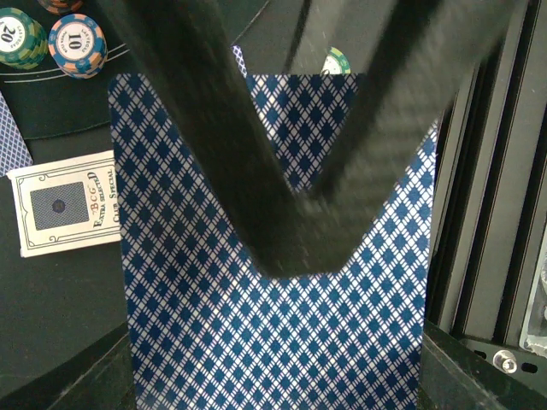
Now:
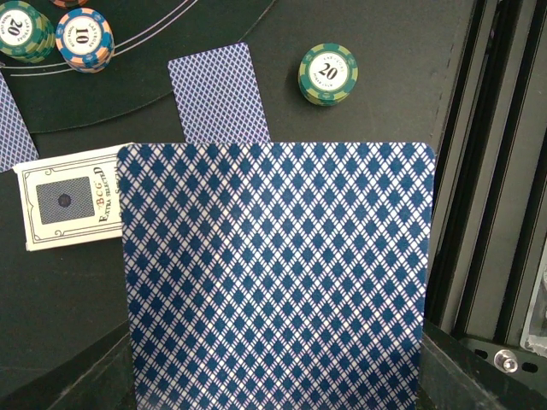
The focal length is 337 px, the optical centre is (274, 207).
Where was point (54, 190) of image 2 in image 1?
[48, 196]
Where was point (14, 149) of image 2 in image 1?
[9, 156]
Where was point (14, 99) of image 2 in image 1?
[8, 105]
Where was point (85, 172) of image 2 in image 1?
[79, 178]
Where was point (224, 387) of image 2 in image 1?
moved
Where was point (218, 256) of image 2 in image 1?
moved
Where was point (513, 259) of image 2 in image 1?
[510, 258]
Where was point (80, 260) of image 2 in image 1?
[76, 265]
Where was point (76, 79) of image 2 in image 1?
[69, 84]
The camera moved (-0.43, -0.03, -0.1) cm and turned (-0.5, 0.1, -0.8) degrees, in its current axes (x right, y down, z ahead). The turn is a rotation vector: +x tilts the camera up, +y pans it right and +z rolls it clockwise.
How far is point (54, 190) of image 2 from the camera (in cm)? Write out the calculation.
In image 1: (48, 196)
Lens distortion: small
With the camera's turn undone = (48, 196) rotated by (0.5, -0.1, 0.8) degrees = (47, 190)
Shift in x = 47 - 54 = -7 px, too small to triangulate
Depth ≈ 23.8 cm
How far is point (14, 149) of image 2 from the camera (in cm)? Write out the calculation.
In image 1: (9, 156)
Lens distortion: small
With the camera's turn undone = (9, 156) rotated by (0.5, -0.1, 0.8) degrees = (8, 149)
Shift in x = 8 - 14 = -6 px, too small to triangulate
Depth ≈ 25.7 cm
